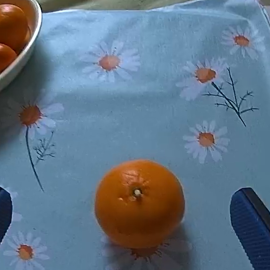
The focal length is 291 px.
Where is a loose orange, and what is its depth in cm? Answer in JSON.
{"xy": [139, 202], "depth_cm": 16.7}
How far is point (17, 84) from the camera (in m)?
0.291
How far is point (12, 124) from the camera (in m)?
0.265
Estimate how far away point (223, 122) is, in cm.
24.9
